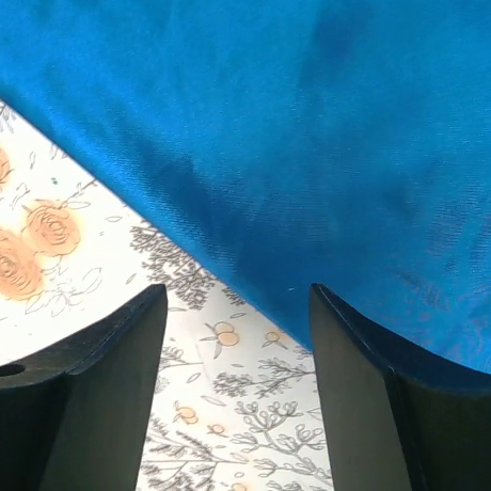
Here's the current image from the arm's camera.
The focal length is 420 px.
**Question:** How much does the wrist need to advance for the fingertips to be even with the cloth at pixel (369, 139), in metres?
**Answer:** 0.041 metres

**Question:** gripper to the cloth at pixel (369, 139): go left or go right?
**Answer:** Right

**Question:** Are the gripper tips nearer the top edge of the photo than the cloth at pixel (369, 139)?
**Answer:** No

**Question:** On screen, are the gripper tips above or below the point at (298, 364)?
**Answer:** Above

